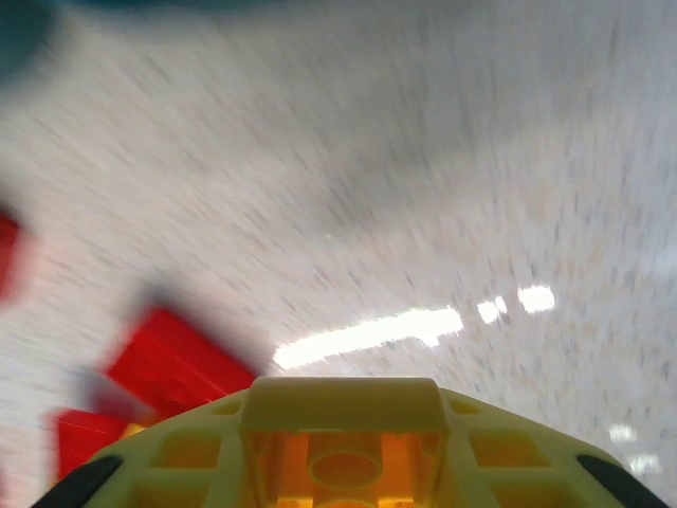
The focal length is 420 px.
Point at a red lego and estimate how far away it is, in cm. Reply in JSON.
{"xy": [167, 365], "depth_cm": 17.1}
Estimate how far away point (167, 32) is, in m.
0.152
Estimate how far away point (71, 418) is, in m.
0.190
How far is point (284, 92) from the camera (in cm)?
15.4
